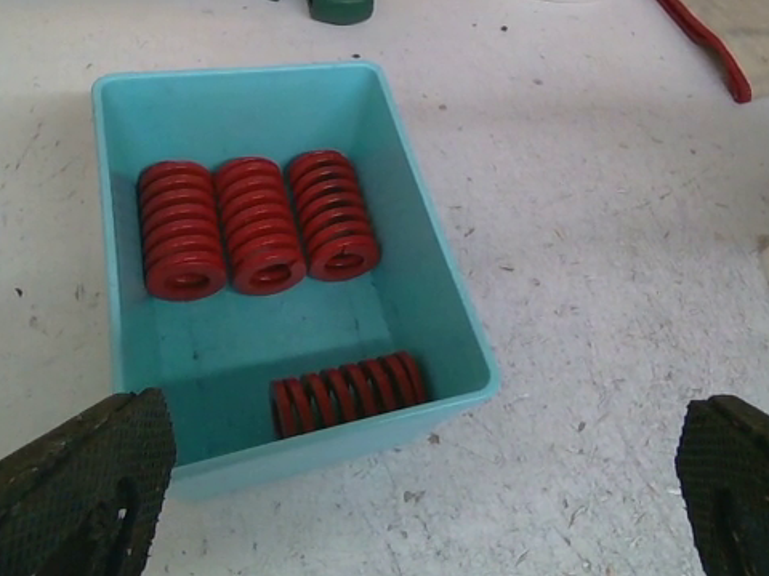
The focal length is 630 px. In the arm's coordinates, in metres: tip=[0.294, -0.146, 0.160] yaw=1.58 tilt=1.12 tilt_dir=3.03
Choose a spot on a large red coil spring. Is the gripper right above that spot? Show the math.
Large red coil spring: pixel (351, 392)
Where the gripper would land: (333, 574)
Gap right in the picture ~ 0.000 m
Gap up in the picture ~ 0.056 m
Picture right, in the arm's axes = (cos(yaw), sin(yaw)) = (cos(1.58), sin(1.58)) = (-0.009, 1.000)
Picture up, in the arm's axes = (-sin(yaw), cos(yaw)) = (-1.000, -0.009)
Move = gap right * picture right + gap up * picture up = 0.000 * (-0.009, 1.000) + 0.056 * (-1.000, -0.009) = (-0.056, -0.001) m
Goal = tip + move = (0.294, -0.146) + (-0.056, -0.001) = (0.238, -0.147) m
Length of the move = sqrt((-0.056)**2 + (-0.001)**2) = 0.056 m
Lined up (within 0.02 m)? 0.056 >= 0.02, so no
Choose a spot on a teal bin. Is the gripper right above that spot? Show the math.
Teal bin: pixel (217, 349)
Where the gripper would land: (333, 574)
Gap right in the picture ~ -0.053 m
Gap up in the picture ~ 0.075 m
Picture right, in the arm's axes = (cos(yaw), sin(yaw)) = (cos(1.58), sin(1.58)) = (-0.009, 1.000)
Picture up, in the arm's axes = (-sin(yaw), cos(yaw)) = (-1.000, -0.009)
Move = gap right * picture right + gap up * picture up = -0.053 * (-0.009, 1.000) + 0.075 * (-1.000, -0.009) = (-0.075, -0.054) m
Goal = tip + move = (0.294, -0.146) + (-0.075, -0.054) = (0.219, -0.200) m
Length of the move = sqrt((-0.075)**2 + (-0.054)**2) = 0.092 m
Lined up (within 0.02 m)? 0.092 >= 0.02, so no
